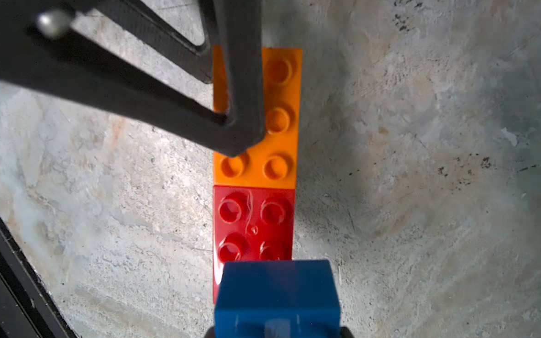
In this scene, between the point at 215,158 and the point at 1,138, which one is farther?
the point at 1,138

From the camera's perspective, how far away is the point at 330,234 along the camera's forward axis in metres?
0.18

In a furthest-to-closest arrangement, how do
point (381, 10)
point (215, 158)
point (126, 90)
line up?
point (381, 10)
point (215, 158)
point (126, 90)

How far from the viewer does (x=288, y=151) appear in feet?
0.37

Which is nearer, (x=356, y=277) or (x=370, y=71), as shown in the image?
(x=370, y=71)

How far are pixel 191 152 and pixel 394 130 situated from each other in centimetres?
11.3

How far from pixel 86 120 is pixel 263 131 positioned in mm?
127

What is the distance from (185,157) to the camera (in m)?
0.18

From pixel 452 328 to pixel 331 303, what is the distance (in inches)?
6.09

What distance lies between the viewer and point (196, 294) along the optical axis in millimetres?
192

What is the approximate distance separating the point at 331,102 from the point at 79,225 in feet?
0.54

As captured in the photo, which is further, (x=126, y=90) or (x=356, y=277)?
(x=356, y=277)

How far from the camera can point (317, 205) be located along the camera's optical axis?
0.582 feet

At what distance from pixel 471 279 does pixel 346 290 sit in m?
0.07

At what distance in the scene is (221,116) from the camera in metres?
0.10

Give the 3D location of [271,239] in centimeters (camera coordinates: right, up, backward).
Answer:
(0.1, -2.5, -11.7)

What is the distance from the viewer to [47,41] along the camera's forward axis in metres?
0.06

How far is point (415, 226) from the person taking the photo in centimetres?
17.6

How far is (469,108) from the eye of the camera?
163mm

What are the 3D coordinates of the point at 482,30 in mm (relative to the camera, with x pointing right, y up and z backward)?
(107, 66, -156)

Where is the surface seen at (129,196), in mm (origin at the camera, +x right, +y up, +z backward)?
(-83, -15, -184)

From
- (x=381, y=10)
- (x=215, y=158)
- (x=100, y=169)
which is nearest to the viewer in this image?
(x=215, y=158)
